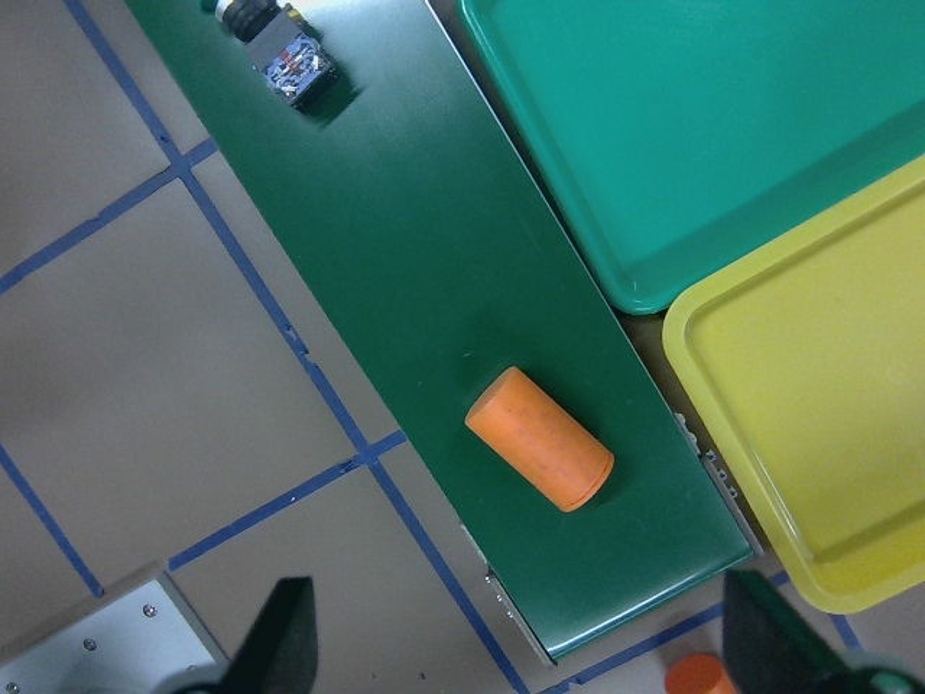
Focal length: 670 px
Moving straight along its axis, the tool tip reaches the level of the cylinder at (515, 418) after 23.6 cm.
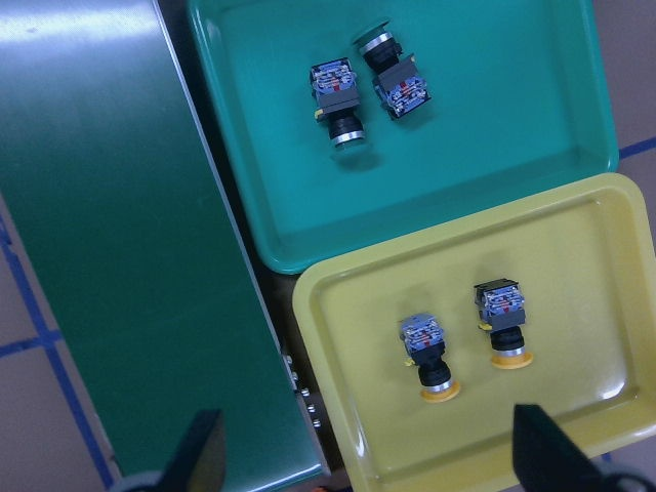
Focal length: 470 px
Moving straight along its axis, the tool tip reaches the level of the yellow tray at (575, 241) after 30.3 cm.
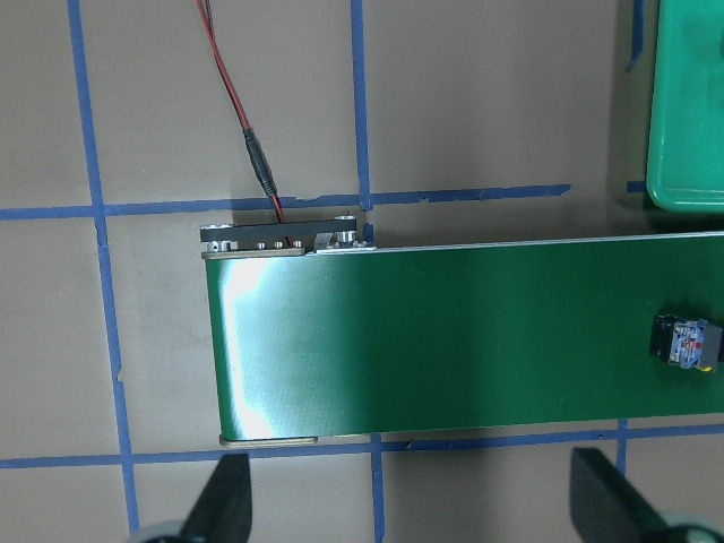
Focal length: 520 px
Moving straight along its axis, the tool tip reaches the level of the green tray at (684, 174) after 32.4 cm.
